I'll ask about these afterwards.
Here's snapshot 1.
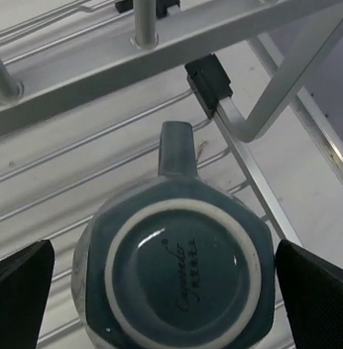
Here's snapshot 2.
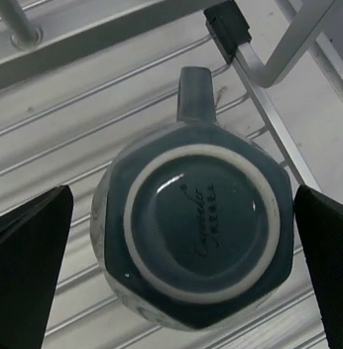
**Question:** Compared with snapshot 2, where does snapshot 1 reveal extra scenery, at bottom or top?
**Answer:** Top

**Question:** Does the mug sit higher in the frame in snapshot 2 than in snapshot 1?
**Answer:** Yes

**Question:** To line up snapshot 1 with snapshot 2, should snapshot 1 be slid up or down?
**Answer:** Up

